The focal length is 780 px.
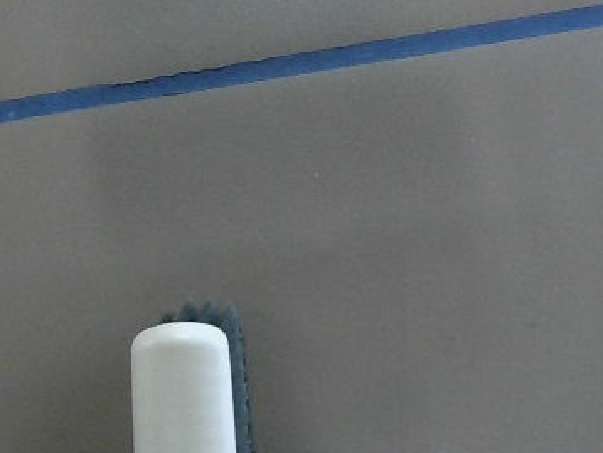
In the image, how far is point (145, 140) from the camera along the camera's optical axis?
0.376m

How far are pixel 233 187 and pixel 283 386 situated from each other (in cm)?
9.7

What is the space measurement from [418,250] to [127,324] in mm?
141

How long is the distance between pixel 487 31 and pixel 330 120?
8.5 centimetres

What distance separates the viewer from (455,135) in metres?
0.366

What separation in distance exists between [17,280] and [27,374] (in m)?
0.045

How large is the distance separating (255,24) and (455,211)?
0.130 metres

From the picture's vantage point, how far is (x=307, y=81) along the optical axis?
37.2cm

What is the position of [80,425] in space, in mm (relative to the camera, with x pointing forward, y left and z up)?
(371, 104, -93)

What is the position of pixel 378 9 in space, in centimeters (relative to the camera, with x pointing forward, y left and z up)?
(37.1, -3.7, 10.3)

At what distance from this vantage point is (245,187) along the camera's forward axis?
37.1 centimetres

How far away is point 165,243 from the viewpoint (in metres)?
0.372

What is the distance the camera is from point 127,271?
0.373m

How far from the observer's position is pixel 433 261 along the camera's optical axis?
363 millimetres

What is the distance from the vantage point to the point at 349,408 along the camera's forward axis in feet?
1.189

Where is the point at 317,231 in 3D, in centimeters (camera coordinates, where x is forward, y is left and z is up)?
(36.8, -0.8, -0.2)

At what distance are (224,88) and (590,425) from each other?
234 mm

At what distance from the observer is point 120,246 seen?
14.72 inches
